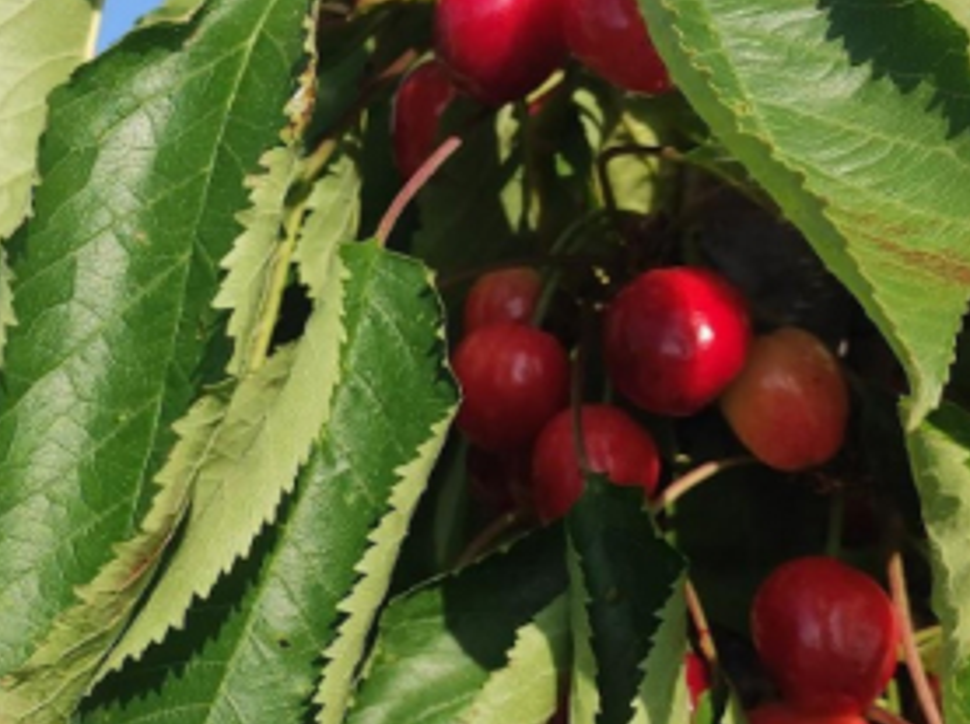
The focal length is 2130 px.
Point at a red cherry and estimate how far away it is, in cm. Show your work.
Pixel: (824, 634)
Edges: (782, 564), (870, 701)
Size in pixels = √((870 − 782)² + (701 − 564)²) = 163 px
Actual size ≈ 2.3 cm
Depth = focal length × actual size / size in pixels = 2130 × 2.3 / 163 = 30.1 cm
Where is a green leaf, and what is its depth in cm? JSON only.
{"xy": [89, 407], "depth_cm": 27.5}
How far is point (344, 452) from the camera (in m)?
0.278
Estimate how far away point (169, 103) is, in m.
0.291
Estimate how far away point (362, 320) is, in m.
0.286
